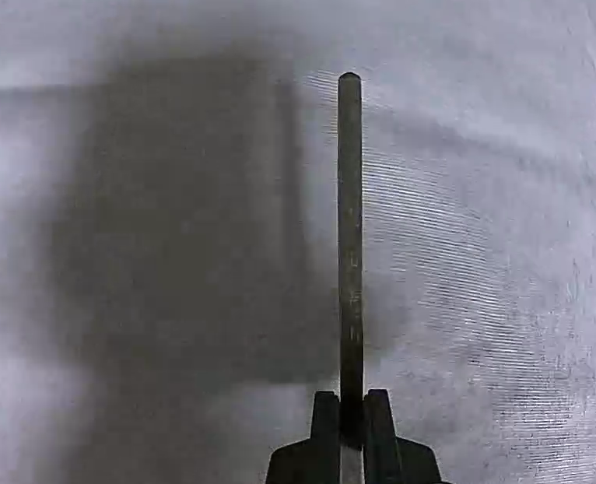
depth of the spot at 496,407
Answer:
16.5 centimeters from the camera.
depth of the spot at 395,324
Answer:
16.6 centimeters from the camera.
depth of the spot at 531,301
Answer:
17.5 centimeters from the camera.
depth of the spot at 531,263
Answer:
17.8 centimeters from the camera.
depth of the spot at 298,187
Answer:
17.1 centimeters from the camera.
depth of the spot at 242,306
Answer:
16.0 centimeters from the camera.
